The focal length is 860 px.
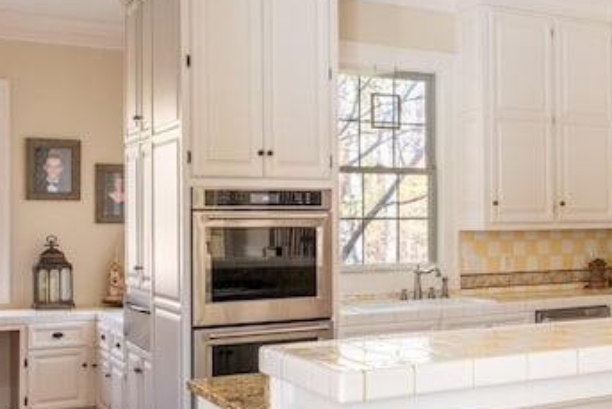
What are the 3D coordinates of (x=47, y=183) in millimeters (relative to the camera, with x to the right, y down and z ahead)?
(-1845, -153, 6471)

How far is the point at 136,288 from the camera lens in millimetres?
4827

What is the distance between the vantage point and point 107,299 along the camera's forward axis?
6.43 metres

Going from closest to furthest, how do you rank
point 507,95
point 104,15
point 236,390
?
1. point 236,390
2. point 507,95
3. point 104,15

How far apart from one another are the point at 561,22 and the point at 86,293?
3876 mm

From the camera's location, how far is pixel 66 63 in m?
6.55

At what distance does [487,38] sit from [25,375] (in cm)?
371

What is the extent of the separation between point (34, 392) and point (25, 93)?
2093 millimetres

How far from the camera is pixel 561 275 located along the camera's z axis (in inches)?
227

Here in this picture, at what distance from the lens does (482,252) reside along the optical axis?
548 centimetres

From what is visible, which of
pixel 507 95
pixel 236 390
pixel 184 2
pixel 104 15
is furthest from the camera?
pixel 104 15

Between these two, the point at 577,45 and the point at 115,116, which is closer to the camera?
the point at 577,45

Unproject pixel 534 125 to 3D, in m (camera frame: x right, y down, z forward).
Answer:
(1.42, -0.49, 5.26)

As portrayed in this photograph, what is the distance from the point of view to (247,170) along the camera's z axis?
4.16 meters

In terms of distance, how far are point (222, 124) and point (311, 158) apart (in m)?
0.47

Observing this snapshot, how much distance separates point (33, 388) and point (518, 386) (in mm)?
4764

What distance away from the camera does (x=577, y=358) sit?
6.05 feet

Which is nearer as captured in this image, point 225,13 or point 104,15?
point 225,13

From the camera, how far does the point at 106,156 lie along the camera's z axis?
6.67 meters

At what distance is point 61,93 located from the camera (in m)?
6.53

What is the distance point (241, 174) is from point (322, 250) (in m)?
0.55

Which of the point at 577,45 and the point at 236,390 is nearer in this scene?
the point at 236,390

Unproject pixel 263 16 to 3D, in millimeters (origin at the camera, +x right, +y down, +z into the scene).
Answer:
(-200, -897, 4197)
